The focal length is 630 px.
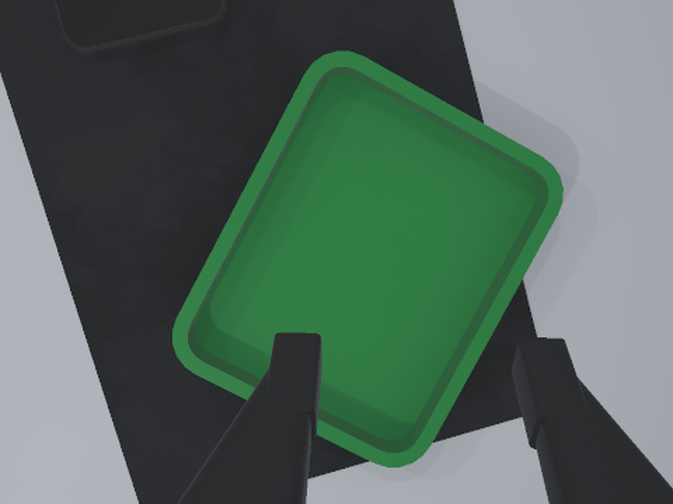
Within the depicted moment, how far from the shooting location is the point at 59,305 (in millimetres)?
310

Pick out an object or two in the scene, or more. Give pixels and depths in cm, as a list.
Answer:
- tray (370, 255): 30.9 cm

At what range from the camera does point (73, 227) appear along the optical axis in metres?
0.31

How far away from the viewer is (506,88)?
1.011 ft

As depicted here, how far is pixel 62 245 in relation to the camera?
307mm

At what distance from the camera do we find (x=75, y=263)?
0.31 meters

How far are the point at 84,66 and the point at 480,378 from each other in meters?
0.24

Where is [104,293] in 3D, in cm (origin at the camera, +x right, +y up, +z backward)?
(-11.2, -2.0, -30.9)

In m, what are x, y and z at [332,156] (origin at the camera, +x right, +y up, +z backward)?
(-0.002, 0.046, -0.304)

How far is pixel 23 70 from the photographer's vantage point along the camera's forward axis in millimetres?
299

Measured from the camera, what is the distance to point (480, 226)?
309 millimetres

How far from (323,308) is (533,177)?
12.1 centimetres

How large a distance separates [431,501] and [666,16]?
0.891 feet

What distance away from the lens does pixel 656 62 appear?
0.31m

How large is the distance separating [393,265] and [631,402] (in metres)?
0.14
